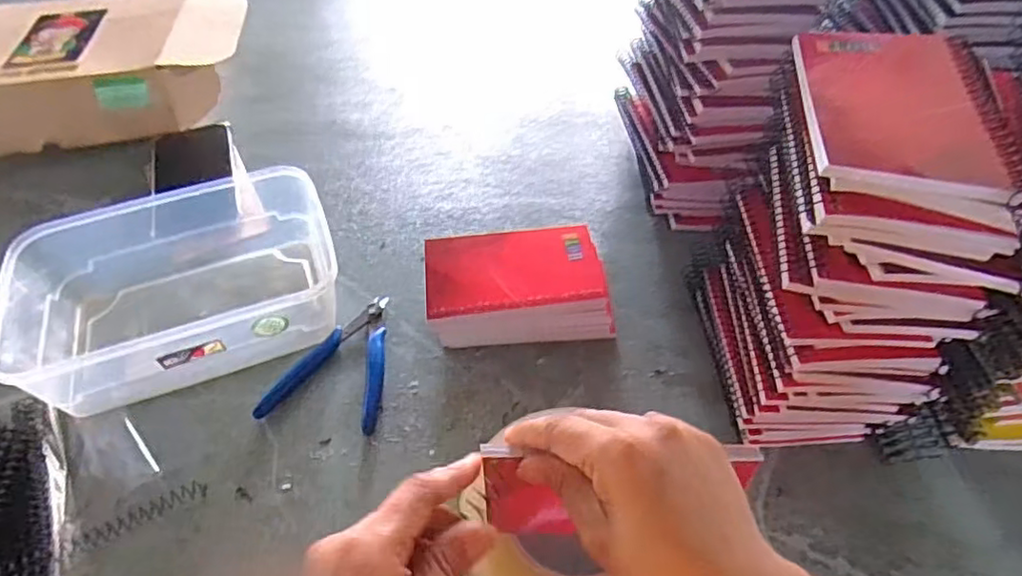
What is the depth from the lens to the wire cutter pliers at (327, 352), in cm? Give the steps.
Edges: (252, 410), (381, 409)
Actual size across the view ≈ 9.8 cm
Size in the image = √((381 - 252)² + (410 - 409)²) = 129 px
Focal length ≈ 630 px
Distance = focal length · actual size / size in the image = 630 · 9.8 / 129 = 47.9 cm
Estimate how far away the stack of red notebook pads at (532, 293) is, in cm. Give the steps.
Edges: (425, 292), (607, 280)
Actual size across the view ≈ 14.2 cm
Size in the image = √((607 - 425)² + (292 - 280)²) = 182 px
Distance = focal length · actual size / size in the image = 630 · 14.2 / 182 = 49.2 cm
